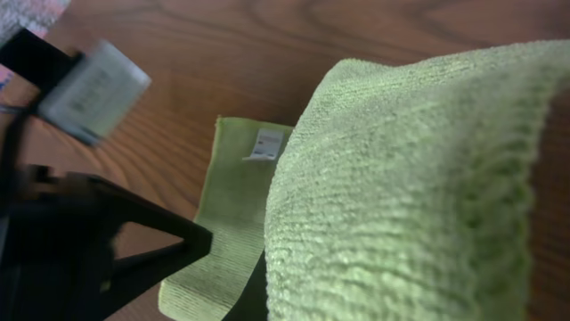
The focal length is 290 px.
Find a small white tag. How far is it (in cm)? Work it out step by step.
Location: (270, 137)
Edge pixels: (258, 159), (275, 130)
Apparent span = √((275 - 258)² + (159 - 130)²) = 34 px
Real span ≈ 2.9 cm
Distance = focal length · real span / apparent span = 290 · 2.9 / 34 = 24.7 cm
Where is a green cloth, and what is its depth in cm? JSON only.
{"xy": [401, 199], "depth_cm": 6.4}
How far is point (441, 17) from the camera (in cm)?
23.2
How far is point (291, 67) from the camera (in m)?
0.276
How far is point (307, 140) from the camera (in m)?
0.098
